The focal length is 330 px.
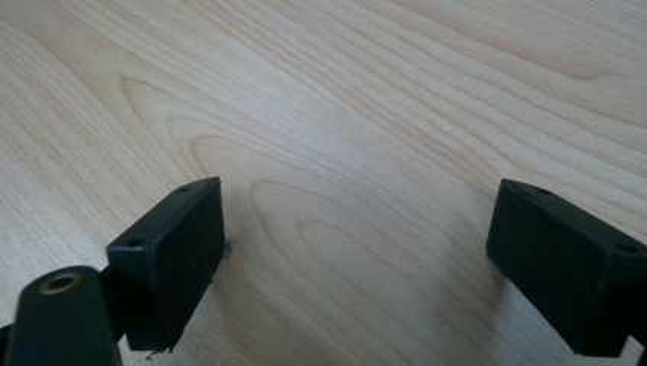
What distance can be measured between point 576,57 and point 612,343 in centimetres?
12.5

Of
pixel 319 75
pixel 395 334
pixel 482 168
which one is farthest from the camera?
pixel 319 75

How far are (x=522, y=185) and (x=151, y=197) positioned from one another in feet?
0.360

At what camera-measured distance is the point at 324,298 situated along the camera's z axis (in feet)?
0.310

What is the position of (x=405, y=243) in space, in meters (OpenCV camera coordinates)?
(0.025, 0.019, 0.102)

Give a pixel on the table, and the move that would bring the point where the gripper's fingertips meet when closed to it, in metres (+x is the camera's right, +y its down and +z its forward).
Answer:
[344,92], offset (-0.001, -0.042, 0.017)

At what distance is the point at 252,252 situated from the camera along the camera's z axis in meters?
0.101

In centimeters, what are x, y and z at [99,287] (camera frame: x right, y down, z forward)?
(-3.8, 1.8, 5.6)

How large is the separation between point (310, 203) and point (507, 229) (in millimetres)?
56

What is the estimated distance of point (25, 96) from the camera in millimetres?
130

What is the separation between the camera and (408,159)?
0.379 feet

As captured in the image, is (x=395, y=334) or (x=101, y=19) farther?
(x=101, y=19)

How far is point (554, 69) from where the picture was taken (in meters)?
0.135

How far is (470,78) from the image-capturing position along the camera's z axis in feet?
0.436

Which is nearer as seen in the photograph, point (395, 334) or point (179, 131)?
point (395, 334)

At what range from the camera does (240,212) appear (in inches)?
4.21

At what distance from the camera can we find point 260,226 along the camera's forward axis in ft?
0.343

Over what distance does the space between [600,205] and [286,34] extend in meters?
0.135
